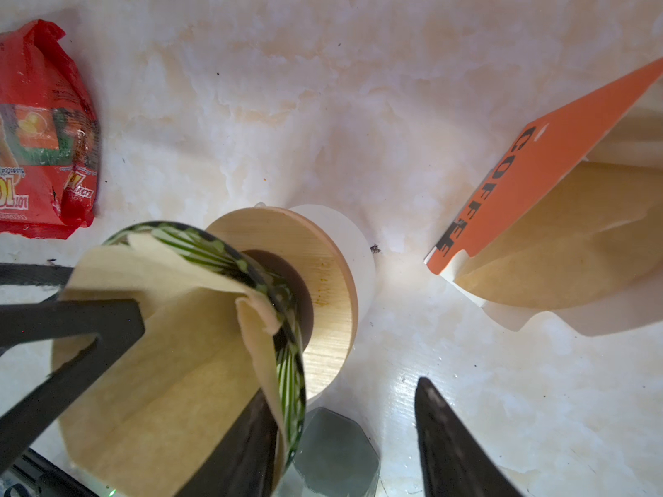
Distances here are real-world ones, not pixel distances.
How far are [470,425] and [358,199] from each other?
0.189 metres

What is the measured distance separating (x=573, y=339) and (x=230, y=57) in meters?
0.334

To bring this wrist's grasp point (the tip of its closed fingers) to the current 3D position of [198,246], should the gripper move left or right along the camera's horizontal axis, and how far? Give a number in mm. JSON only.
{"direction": "left", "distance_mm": 44}

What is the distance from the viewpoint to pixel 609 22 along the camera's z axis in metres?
0.153

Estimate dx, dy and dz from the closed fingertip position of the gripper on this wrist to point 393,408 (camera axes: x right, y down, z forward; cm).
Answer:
(4.9, 8.1, 14.3)

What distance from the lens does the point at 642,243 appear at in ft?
0.324

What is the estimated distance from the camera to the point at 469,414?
21.9 centimetres

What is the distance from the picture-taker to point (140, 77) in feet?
0.887

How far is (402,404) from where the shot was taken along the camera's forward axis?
0.237 m

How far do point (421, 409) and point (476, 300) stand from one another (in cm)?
13.9

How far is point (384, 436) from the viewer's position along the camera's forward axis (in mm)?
246

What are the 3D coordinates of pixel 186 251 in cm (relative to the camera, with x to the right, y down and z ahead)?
(-4.5, 0.1, 9.0)

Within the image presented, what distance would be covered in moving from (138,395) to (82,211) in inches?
10.76

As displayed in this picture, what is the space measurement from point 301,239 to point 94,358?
0.087m

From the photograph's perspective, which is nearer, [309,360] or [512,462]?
[309,360]

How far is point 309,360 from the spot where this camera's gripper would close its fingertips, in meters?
0.049

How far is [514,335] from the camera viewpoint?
0.652ft

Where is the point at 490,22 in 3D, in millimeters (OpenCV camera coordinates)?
(105, -139, 172)

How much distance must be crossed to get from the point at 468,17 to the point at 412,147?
0.085 m

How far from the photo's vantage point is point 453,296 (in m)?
0.208

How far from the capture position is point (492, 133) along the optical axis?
0.182m

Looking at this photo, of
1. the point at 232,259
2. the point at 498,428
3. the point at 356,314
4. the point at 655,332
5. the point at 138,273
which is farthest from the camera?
the point at 498,428

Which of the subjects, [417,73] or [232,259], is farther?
[417,73]

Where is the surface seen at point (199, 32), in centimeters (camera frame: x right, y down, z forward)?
(-11.5, -17.8, 24.2)

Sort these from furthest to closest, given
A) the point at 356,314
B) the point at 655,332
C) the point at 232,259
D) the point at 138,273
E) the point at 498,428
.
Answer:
the point at 498,428
the point at 655,332
the point at 356,314
the point at 138,273
the point at 232,259

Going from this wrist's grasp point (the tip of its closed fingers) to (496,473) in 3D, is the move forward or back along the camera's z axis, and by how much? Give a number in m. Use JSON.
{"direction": "back", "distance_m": 0.038}

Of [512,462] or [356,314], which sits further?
[512,462]
